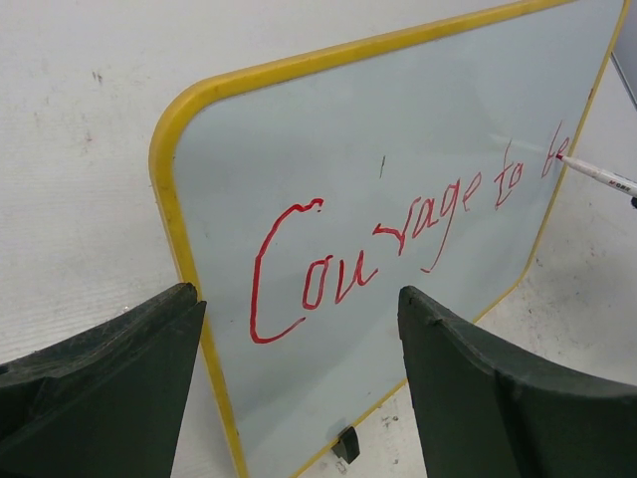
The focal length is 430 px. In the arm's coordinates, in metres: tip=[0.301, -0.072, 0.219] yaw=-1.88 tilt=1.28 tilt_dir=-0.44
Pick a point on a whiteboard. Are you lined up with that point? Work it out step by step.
Whiteboard: pixel (349, 186)
Spot straight below the gripper: (257, 317)
Gap right in the image ≈ 0.030 m
Gap up in the image ≈ 0.055 m
Image right, in the arm's axes = (cos(yaw), sin(yaw)) = (cos(-1.88), sin(-1.88)) = (-0.304, -0.953)
Image up, in the arm's axes = (-sin(yaw), cos(yaw)) = (0.953, -0.304)
Move = gap right × image right + gap up × image up = 0.030 × (-0.304, -0.953) + 0.055 × (0.953, -0.304) = (0.043, -0.045) m
Goal = tip + move = (0.301, -0.072) + (0.043, -0.045) = (0.344, -0.117) m
Length of the move = √(0.043² + (-0.045)²) = 0.062 m
Lined up (within 0.02 m)? 0.062 ≥ 0.02, so no
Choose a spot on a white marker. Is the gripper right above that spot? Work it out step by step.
White marker: pixel (616, 181)
Spot straight below the gripper: (257, 317)
Gap right in the image ≈ 0.279 m
Gap up in the image ≈ 0.129 m
Image right, in the arm's axes = (cos(yaw), sin(yaw)) = (cos(-1.88), sin(-1.88)) = (-0.304, -0.953)
Image up, in the arm's axes = (-sin(yaw), cos(yaw)) = (0.953, -0.304)
Move = gap right × image right + gap up × image up = 0.279 × (-0.304, -0.953) + 0.129 × (0.953, -0.304) = (0.038, -0.305) m
Goal = tip + move = (0.301, -0.072) + (0.038, -0.305) = (0.339, -0.377) m
Length of the move = √(0.038² + (-0.305)²) = 0.307 m
Lined up (within 0.02 m)? 0.307 ≥ 0.02, so no
